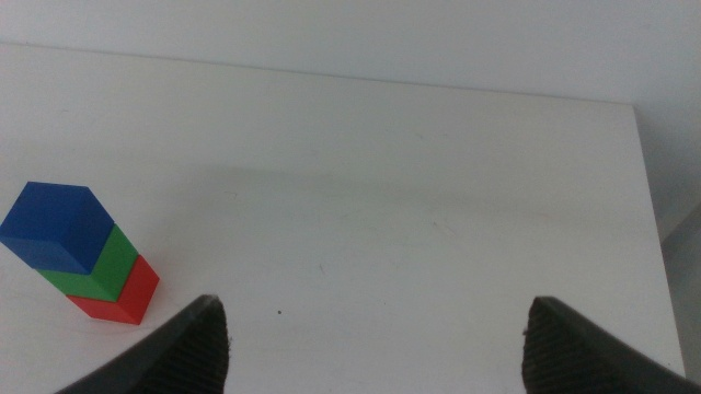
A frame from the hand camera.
Q1. What distance lies between the blue cube and the tips of the gripper in inches? Number only.
A1. 12.8

